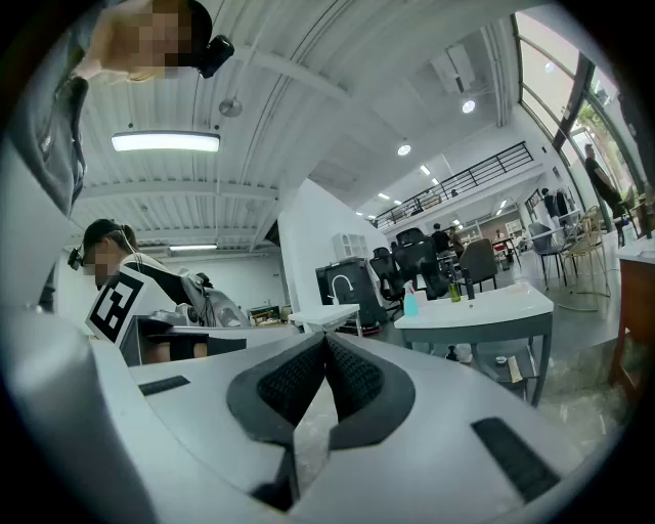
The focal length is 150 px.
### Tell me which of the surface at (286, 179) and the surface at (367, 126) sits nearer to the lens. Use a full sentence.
From the camera's viewpoint, the closer of the surface at (286, 179) and the surface at (367, 126) is the surface at (286, 179).

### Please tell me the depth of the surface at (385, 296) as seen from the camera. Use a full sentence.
The camera's distance to the surface at (385, 296) comes out to 2.24m.

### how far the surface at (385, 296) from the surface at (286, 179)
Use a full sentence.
The distance of the surface at (385, 296) from the surface at (286, 179) is about 2.36m.

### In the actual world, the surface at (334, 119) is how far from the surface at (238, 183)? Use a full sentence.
A straight line from the surface at (334, 119) to the surface at (238, 183) would be 1.69m long.

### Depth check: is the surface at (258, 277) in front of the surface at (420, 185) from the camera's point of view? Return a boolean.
True

